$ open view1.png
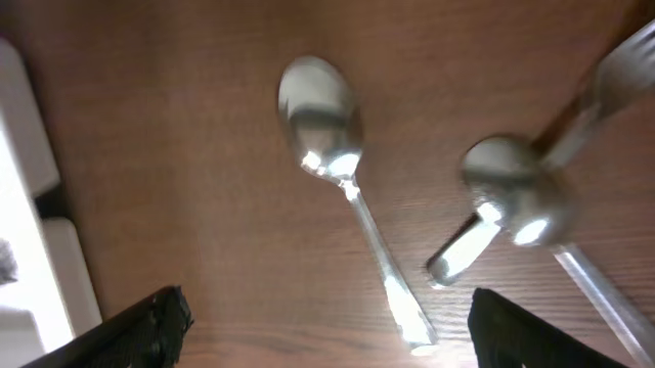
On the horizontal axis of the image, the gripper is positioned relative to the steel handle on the left.
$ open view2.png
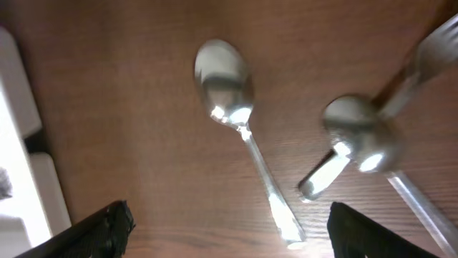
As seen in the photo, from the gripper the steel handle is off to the right.
